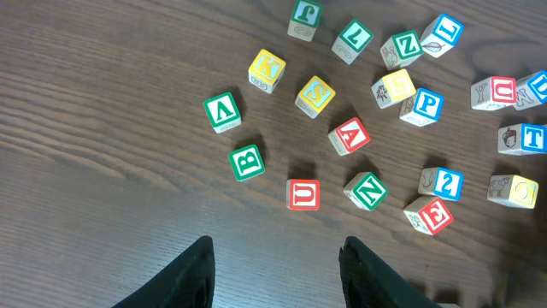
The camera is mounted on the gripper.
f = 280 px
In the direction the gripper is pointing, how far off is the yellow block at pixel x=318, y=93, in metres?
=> approximately 0.22 m
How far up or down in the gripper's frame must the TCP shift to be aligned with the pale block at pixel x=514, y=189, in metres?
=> 0.09 m down
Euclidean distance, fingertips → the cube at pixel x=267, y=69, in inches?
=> approximately 9 in
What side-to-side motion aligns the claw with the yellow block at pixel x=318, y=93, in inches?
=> 2 in to the right
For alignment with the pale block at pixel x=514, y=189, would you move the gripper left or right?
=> right
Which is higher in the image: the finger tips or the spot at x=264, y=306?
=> the finger tips
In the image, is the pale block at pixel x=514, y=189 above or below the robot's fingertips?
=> above
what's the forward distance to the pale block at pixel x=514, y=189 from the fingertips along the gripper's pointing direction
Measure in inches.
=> approximately 7 in
